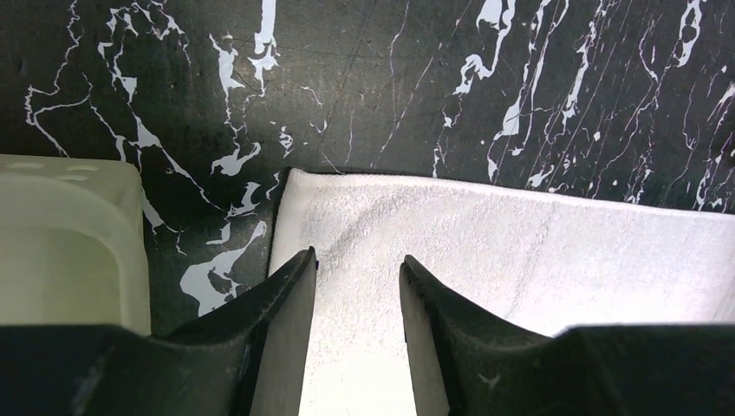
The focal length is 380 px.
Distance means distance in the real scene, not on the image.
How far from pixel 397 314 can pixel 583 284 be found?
174mm

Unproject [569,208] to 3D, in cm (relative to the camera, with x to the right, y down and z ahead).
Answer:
(14.8, -0.2, 26.5)

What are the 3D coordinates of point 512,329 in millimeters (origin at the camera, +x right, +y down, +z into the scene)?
(30, 24, 75)

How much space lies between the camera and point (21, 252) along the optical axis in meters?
0.142

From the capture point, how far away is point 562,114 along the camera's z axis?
0.234 meters

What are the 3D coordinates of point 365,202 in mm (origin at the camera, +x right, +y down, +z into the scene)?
(2, -5, 198)

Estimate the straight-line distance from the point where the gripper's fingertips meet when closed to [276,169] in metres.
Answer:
0.059

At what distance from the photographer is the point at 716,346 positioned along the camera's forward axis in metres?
0.032

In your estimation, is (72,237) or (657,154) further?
(657,154)

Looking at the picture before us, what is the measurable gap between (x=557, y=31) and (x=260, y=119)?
0.175 m

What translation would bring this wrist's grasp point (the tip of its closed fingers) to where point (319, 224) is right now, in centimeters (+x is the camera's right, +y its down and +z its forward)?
(-1.9, -1.2, 4.2)

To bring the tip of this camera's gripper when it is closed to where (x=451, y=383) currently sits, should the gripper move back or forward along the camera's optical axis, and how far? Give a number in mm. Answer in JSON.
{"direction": "back", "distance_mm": 84}

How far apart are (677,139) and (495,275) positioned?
190 mm

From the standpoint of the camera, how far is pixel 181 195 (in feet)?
0.527

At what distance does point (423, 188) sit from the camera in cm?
20.9

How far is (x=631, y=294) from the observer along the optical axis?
1.115ft

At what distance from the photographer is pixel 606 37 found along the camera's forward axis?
0.227 m

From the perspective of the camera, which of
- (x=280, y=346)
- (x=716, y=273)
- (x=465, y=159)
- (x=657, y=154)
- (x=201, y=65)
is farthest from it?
(x=716, y=273)

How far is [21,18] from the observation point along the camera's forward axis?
0.123 metres

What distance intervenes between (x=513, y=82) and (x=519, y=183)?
63 millimetres

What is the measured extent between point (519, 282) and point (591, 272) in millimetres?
80

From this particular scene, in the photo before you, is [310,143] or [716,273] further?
[716,273]

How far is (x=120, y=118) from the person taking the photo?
0.143 meters

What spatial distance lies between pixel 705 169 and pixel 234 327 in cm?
41.3

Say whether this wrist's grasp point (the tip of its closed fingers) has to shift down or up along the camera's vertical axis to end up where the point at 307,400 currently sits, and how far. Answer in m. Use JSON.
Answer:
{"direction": "down", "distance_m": 0.097}

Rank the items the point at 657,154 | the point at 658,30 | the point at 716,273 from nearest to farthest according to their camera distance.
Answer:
1. the point at 658,30
2. the point at 657,154
3. the point at 716,273

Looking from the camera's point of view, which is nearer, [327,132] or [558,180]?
[327,132]
